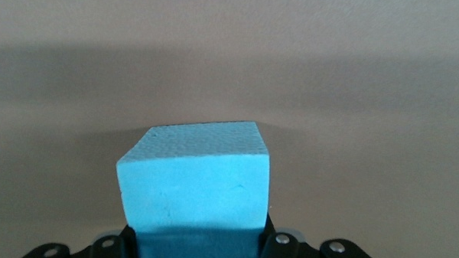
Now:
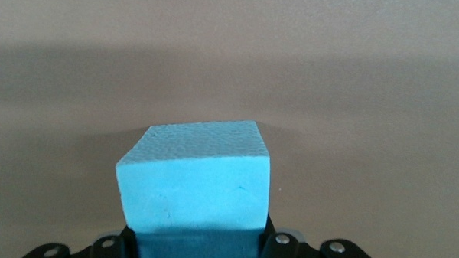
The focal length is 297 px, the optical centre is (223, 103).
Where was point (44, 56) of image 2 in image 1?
[41, 81]
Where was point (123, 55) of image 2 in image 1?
[116, 80]
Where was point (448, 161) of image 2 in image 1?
[432, 178]
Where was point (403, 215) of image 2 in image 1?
[389, 230]
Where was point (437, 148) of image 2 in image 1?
[421, 167]
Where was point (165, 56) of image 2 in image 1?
[156, 81]
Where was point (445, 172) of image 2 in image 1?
[430, 189]
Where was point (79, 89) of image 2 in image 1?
[74, 113]
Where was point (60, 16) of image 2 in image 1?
[55, 44]
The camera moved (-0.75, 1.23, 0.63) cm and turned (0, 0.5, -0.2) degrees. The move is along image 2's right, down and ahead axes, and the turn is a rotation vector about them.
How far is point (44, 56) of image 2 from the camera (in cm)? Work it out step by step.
In image 1: (41, 81)
Lens distortion: small
Corrected for the turn = (41, 81) rotated by (0, -0.5, 0.2) degrees = (37, 80)
Disparity in y = 80 - 56 = 24 px
Pixels from centre = 80 - 103 = -23 px
Depth = (focal length · move down - pixels from centre · move ahead) / disparity = (297 · 1.23 - (-23) · 0.63) / 24 = (365.31 - (-14.49)) / 24 = 379.8 / 24 = 15.8 cm
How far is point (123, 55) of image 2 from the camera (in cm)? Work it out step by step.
In image 1: (116, 80)
Lens distortion: small
Corrected for the turn = (116, 80) rotated by (0, -0.5, 0.2) degrees = (113, 80)
Disparity in y = 80 - 55 = 25 px
Pixels from centre = 80 - 103 = -23 px
Depth = (focal length · move down - pixels from centre · move ahead) / disparity = (297 · 1.23 - (-23) · 0.63) / 25 = (365.31 - (-14.49)) / 25 = 379.8 / 25 = 15.2 cm
